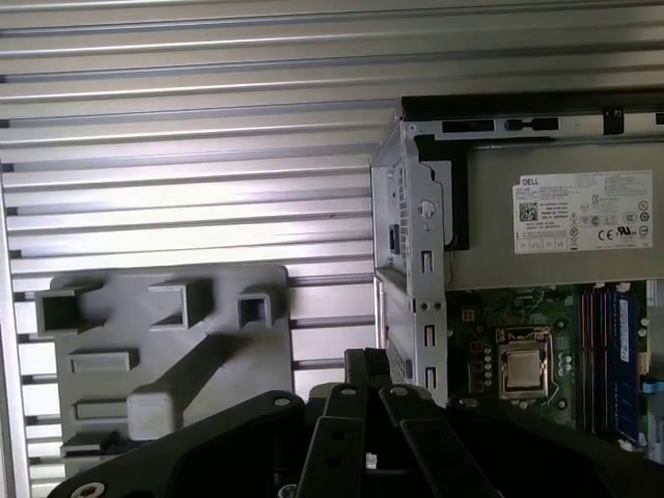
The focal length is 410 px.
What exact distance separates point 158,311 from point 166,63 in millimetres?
225

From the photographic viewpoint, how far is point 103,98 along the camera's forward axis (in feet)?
1.21

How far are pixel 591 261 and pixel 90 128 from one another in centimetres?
41.1

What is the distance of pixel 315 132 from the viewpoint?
371mm

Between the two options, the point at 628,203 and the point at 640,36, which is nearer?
the point at 628,203

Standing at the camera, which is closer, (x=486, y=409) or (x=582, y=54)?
(x=486, y=409)

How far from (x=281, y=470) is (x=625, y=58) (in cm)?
44.3

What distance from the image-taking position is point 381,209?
0.37 metres

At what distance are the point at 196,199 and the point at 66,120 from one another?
0.14 metres

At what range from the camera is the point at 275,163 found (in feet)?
1.22

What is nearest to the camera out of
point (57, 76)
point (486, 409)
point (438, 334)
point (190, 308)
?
point (486, 409)

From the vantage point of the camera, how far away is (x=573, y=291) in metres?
0.37

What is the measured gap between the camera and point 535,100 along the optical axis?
0.21 m

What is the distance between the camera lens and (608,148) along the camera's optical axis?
0.22 meters

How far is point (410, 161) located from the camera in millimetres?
207

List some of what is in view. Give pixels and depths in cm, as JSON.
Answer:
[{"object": "grey power-supply box", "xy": [560, 233], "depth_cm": 22.3}]

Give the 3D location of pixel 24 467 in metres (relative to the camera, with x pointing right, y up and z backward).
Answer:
(-0.294, -0.204, -0.387)

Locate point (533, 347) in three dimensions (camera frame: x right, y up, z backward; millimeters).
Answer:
(182, -85, -369)
